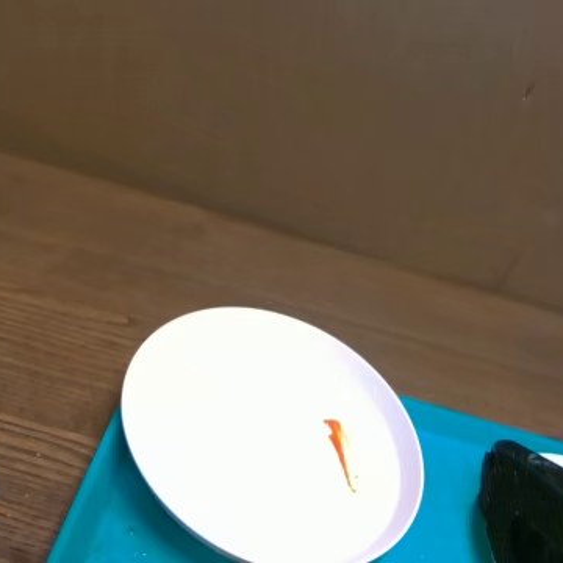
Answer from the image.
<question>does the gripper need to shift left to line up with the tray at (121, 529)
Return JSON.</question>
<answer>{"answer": true}</answer>
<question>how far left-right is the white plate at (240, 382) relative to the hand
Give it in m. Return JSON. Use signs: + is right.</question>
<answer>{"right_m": 0.002}</answer>
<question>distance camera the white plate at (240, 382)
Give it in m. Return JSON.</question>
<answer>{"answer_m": 0.349}</answer>
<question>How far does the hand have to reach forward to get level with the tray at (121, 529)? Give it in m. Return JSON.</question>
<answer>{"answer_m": 0.097}</answer>
